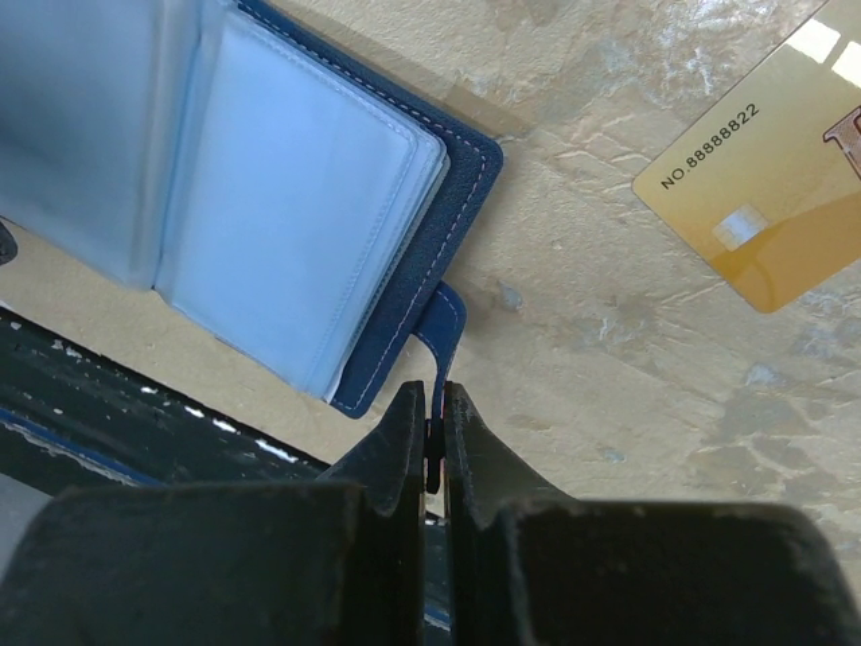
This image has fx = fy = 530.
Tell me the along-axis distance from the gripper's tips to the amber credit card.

2.5 cm forward.

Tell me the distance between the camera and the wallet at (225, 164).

Roughly 14.0 cm from the viewpoint.

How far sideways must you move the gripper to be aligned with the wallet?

I'd say 5.6 cm left.

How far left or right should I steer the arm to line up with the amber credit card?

About 7.7 cm right, I think.

